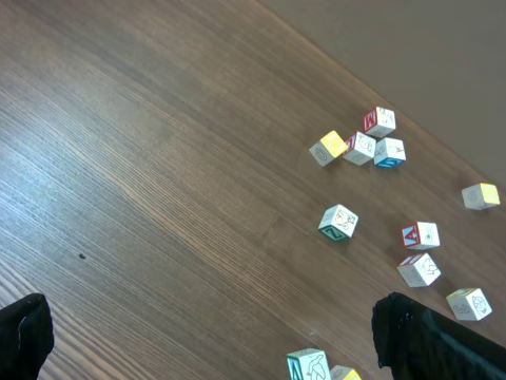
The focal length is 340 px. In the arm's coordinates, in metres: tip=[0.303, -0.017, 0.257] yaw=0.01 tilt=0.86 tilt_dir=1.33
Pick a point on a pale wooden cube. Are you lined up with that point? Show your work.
Pale wooden cube: pixel (419, 269)
Spot straight below the gripper: (141, 320)
Offset right in the image: about 0.323 m
Offset up in the image: about 0.060 m
Image right, in the arm's axes = (cos(yaw), sin(yaw)) = (cos(0.01), sin(0.01)) = (1.000, 0.010)
Image up, in the arm's axes = (-sin(yaw), cos(yaw)) = (-0.010, 1.000)
Move = offset right * image right + offset up * image up = 0.323 * (1.000, 0.010) + 0.060 * (-0.010, 1.000) = (0.322, 0.063) m
Goal = tip + move = (0.303, -0.017) + (0.322, 0.063) = (0.625, 0.046) m
Length of the move = sqrt(0.322^2 + 0.063^2) = 0.328 m
Lined up (within 0.02 m)? 0.328 >= 0.02, so no
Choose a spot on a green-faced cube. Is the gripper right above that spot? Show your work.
Green-faced cube: pixel (341, 220)
Spot straight below the gripper: (141, 320)
Offset right in the image: about 0.220 m
Offset up in the image: about 0.114 m
Image right, in the arm's axes = (cos(yaw), sin(yaw)) = (cos(0.01), sin(0.01)) = (1.000, 0.010)
Image up, in the arm's axes = (-sin(yaw), cos(yaw)) = (-0.010, 1.000)
Move = offset right * image right + offset up * image up = 0.220 * (1.000, 0.010) + 0.114 * (-0.010, 1.000) = (0.219, 0.116) m
Goal = tip + move = (0.303, -0.017) + (0.219, 0.116) = (0.522, 0.099) m
Length of the move = sqrt(0.219^2 + 0.116^2) = 0.248 m
Lined up (within 0.02 m)? 0.248 >= 0.02, so no
